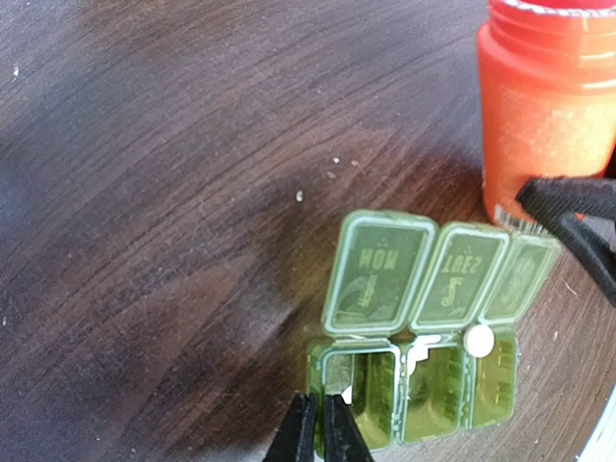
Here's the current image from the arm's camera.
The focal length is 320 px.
### Fingertips to the orange-red bottle at pixel <546, 52>, what's the distance? Measure in cm.
11.9

### I'm aiming for the small round white pill at pixel <479, 336>: left or right from here?
right

### Given the gripper's current pointing direction, how far ahead of the fingertips is the small round white pill at pixel <479, 336>? Measure in cm.
1.8

